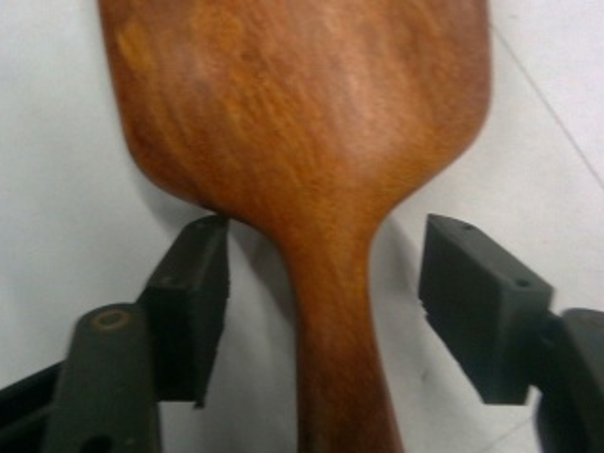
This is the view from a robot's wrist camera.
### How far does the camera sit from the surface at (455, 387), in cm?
11.5 cm

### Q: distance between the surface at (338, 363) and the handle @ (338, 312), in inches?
0.4 in

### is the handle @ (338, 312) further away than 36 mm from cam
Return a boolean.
true

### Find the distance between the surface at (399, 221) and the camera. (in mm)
119 mm

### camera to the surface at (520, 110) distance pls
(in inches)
4.9 in

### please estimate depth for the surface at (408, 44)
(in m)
0.072 m

